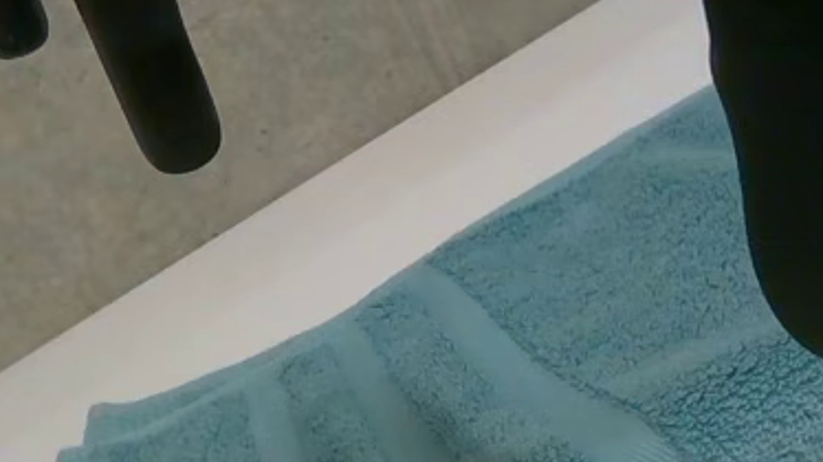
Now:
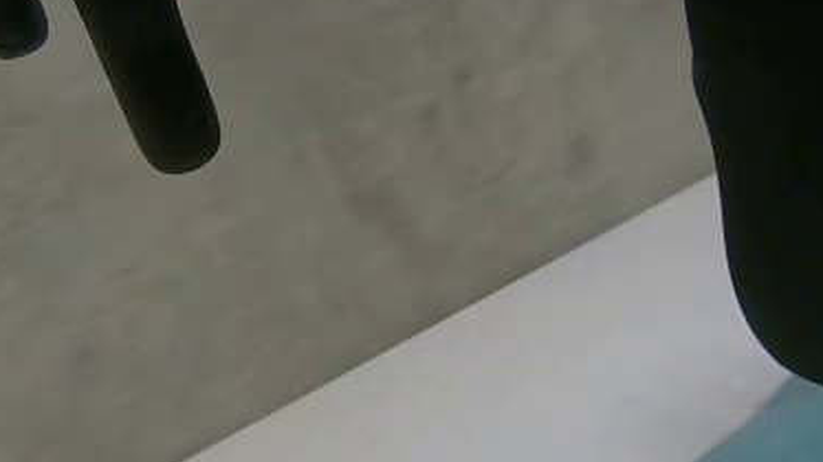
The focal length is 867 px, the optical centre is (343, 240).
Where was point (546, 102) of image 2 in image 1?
out of view
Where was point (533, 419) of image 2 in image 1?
[602, 108]
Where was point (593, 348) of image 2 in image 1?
[652, 50]
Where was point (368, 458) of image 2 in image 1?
[449, 165]
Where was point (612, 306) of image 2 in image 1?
[668, 17]
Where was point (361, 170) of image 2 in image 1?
out of view
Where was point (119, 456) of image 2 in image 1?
[213, 202]
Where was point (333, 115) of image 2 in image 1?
out of view
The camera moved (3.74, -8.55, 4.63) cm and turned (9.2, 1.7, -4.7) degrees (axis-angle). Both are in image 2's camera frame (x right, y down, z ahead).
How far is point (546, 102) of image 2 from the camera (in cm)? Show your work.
Same point in image 1: out of view, so can't triangulate
Estimated depth ≈ 70.0 cm
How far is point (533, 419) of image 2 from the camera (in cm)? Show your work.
Same point in image 1: (602, 108)
Lens distortion: small
With the camera's turn undone = (602, 108) rotated by (-9.2, -1.7, 4.7) degrees = (576, 269)
Disparity in y = 269 − 419 = -150 px
Pixels from centre = 269 − 240 = 29 px
Depth = (focal length × move down − pixels from centre × move ahead) / disparity = (867 × (-8.55) − 29 × 4.63) / (-150) = (-7412.85 − 134.27) / (-150) = -7547.12 / (-150) = 50.3 cm
